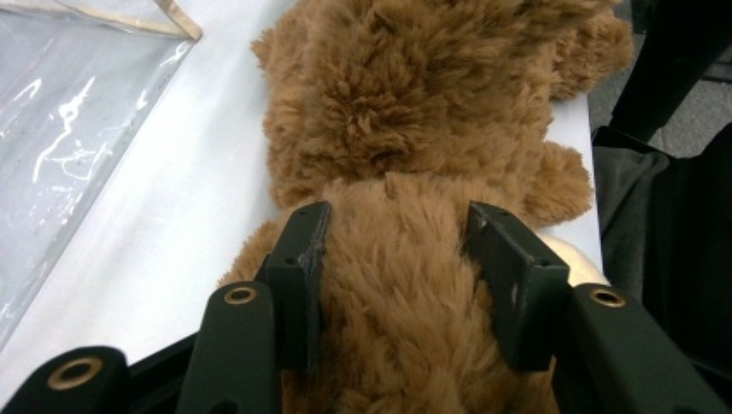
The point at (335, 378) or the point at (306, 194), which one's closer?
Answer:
the point at (335, 378)
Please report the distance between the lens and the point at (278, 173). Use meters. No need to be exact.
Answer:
0.17 m
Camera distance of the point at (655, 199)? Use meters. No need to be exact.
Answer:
0.32 m
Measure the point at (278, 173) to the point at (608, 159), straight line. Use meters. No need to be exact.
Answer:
0.34 m
